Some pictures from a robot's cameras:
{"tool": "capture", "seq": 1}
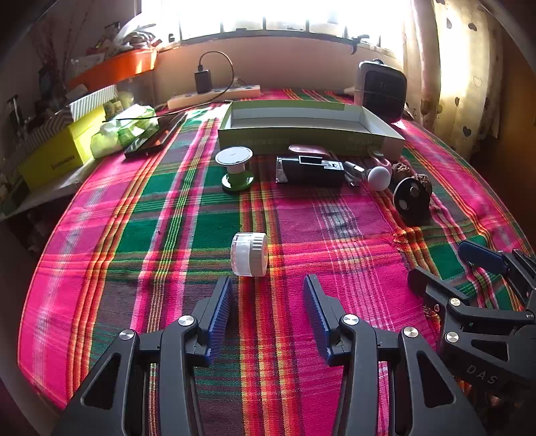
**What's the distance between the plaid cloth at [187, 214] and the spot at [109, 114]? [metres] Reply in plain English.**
Roughly 0.562 metres in a straight line.

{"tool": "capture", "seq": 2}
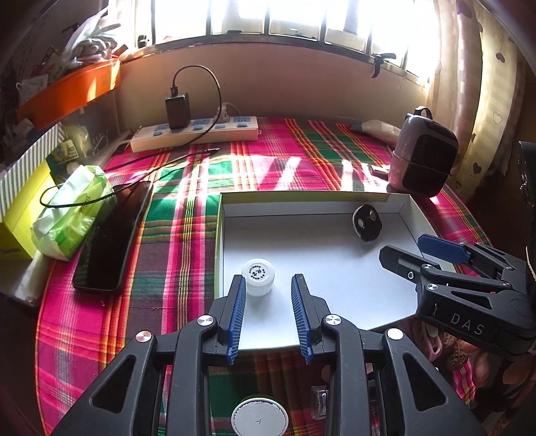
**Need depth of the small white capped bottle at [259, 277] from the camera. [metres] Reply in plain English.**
Approximately 0.158 metres.

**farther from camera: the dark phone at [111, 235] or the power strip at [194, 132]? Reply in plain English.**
Probably the power strip.

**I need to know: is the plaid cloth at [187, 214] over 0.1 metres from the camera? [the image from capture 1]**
yes

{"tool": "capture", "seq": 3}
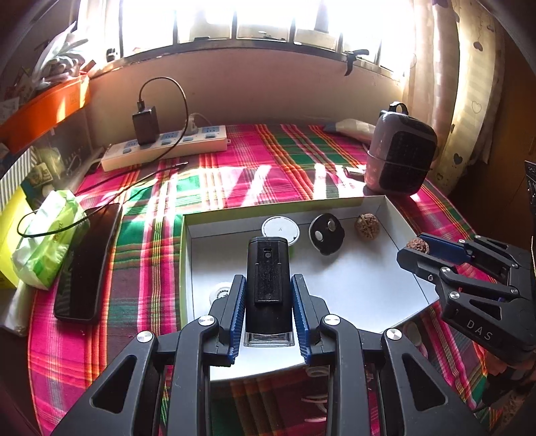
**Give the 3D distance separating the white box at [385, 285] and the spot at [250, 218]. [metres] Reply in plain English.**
About 0.159 metres, straight-line.

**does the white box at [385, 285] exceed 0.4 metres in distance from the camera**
no

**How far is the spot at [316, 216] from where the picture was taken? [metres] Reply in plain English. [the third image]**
Close to 0.228 metres.

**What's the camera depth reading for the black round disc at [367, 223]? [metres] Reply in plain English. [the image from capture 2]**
Its depth is about 0.207 metres.

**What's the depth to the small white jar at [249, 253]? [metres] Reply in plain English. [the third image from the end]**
It's 0.113 metres away.

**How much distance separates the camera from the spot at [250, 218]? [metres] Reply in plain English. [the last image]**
Close to 0.207 metres.

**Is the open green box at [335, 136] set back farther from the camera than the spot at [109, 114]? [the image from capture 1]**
no

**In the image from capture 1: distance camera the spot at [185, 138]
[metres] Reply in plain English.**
I'd say 0.293 metres.

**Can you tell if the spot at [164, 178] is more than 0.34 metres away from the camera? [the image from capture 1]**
no

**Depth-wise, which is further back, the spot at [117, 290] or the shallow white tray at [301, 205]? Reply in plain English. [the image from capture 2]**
Looks like the shallow white tray at [301, 205].

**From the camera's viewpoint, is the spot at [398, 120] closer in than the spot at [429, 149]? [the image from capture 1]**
no

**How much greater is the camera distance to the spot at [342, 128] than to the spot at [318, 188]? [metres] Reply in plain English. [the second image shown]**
My estimate is 0.186 metres.

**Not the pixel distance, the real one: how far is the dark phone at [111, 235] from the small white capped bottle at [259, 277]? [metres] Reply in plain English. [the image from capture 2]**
approx 0.178 metres

